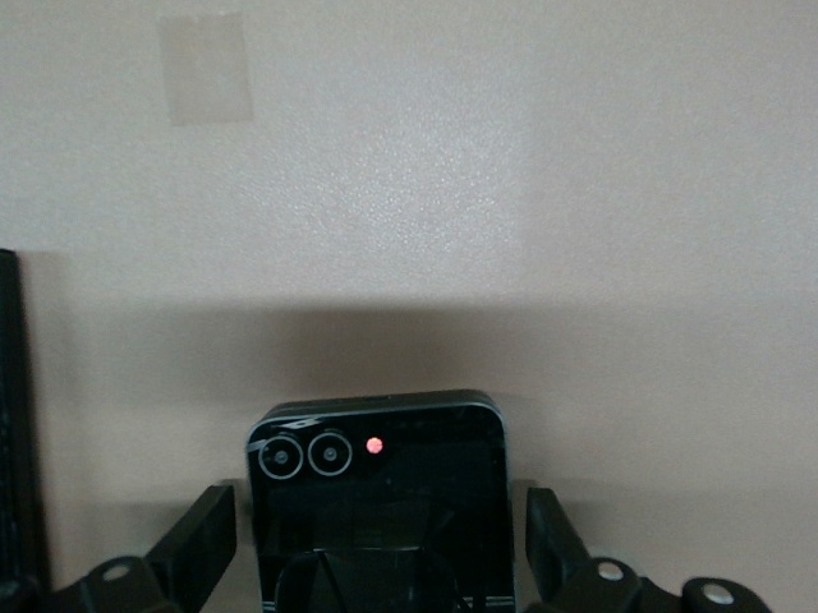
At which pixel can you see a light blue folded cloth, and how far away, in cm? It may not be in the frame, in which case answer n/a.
n/a
